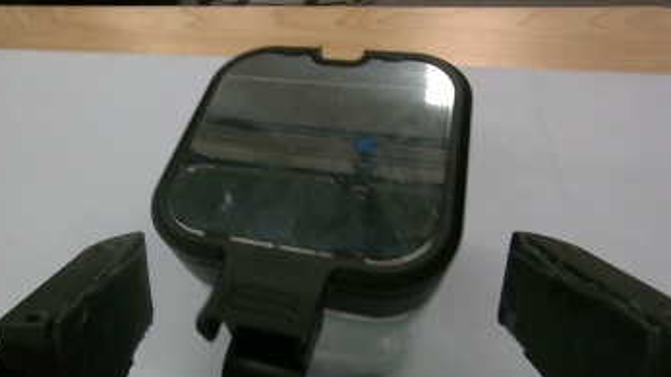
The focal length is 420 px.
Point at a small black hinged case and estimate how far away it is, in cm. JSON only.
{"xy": [308, 203], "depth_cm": 10.0}
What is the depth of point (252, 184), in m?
0.105
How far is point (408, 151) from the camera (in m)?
0.103
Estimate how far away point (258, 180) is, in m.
0.105
